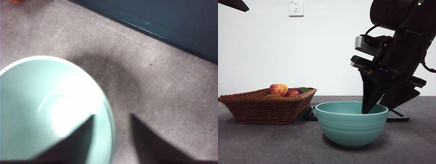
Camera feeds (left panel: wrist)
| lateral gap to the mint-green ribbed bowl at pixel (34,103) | 83mm left |
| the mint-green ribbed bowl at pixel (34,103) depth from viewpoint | 163mm |
